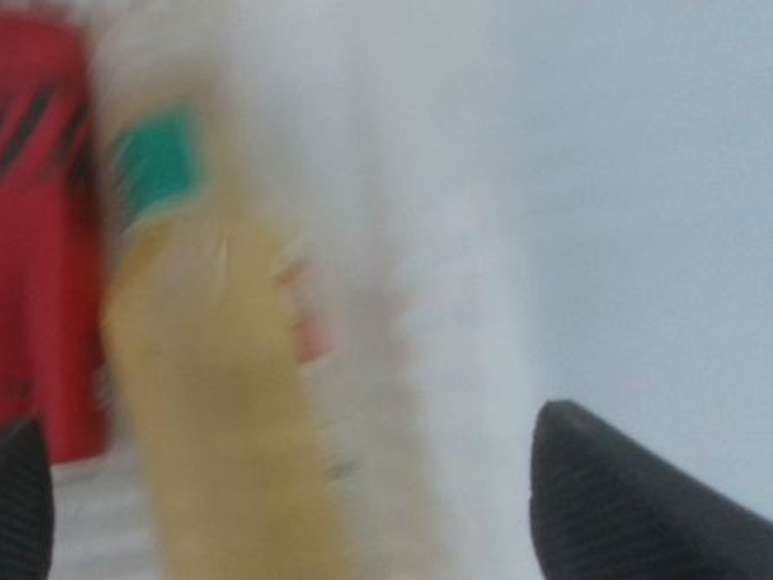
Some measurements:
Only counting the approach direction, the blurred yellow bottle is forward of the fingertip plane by 9.6 centimeters.
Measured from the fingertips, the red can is 16.3 centimeters away.
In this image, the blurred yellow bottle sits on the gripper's left.
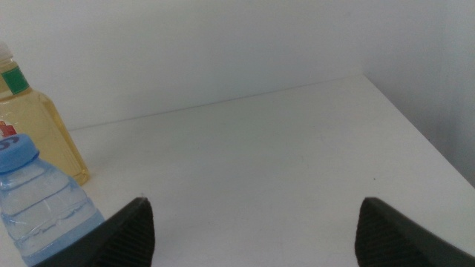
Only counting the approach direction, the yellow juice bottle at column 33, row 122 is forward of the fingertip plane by 29.1 centimeters.
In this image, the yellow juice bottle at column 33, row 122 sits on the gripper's left.
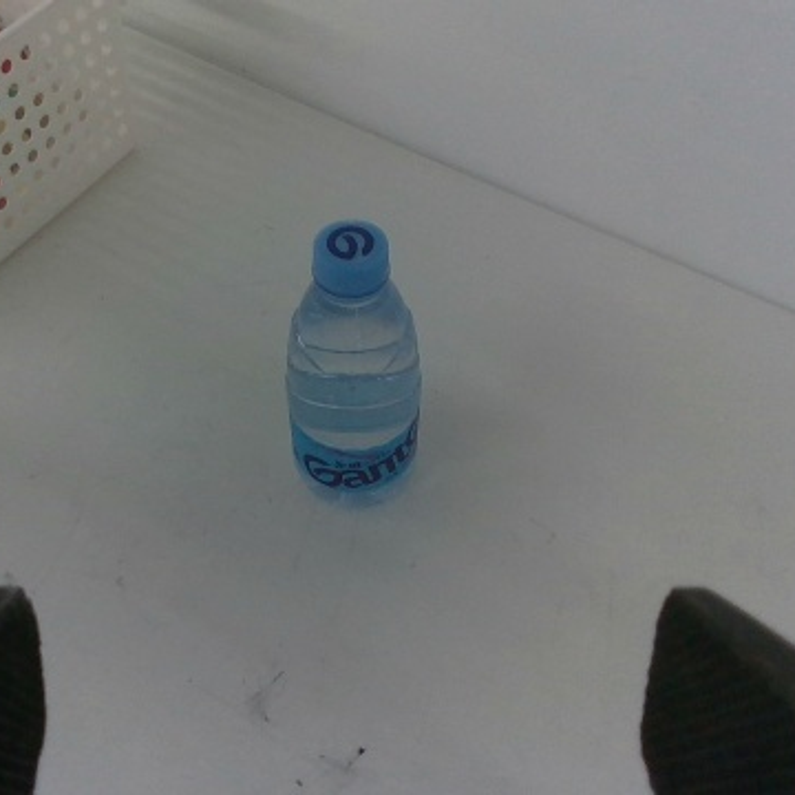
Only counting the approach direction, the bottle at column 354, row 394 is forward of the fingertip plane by 32.3 centimeters.
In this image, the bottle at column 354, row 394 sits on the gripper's right.
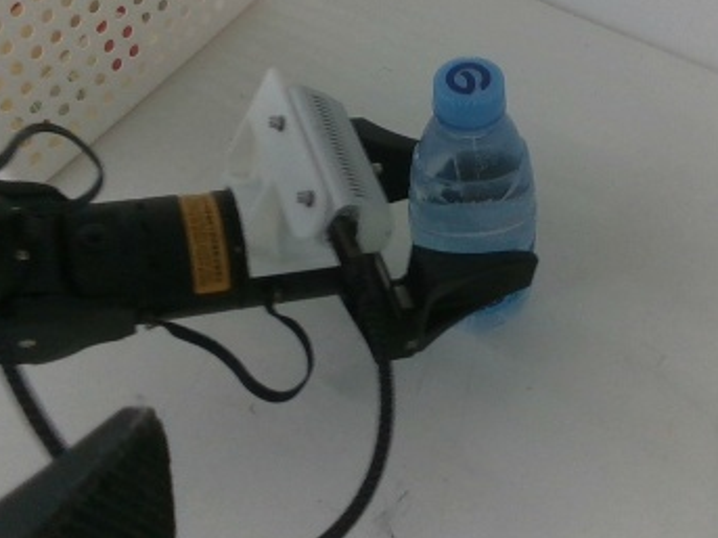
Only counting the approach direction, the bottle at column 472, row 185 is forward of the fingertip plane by 31.4 centimeters.
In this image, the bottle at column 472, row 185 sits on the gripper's right.
